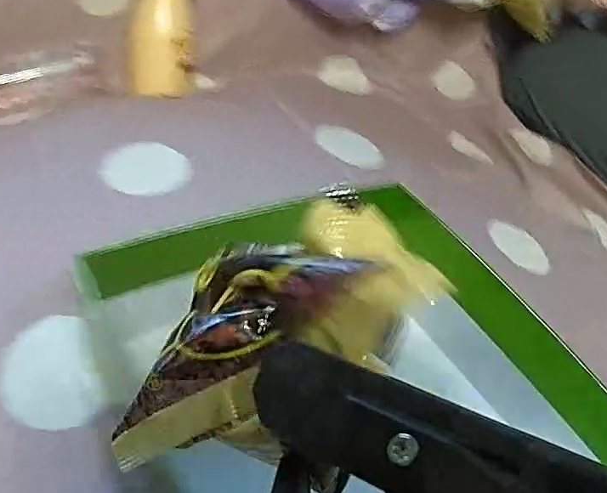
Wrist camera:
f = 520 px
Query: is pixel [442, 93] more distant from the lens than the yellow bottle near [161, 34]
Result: Yep
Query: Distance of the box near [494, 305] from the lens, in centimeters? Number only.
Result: 27.3
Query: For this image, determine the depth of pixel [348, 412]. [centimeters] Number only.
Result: 7.2
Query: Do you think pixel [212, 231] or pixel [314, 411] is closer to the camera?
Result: pixel [314, 411]
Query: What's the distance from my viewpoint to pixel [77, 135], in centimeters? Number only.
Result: 40.7
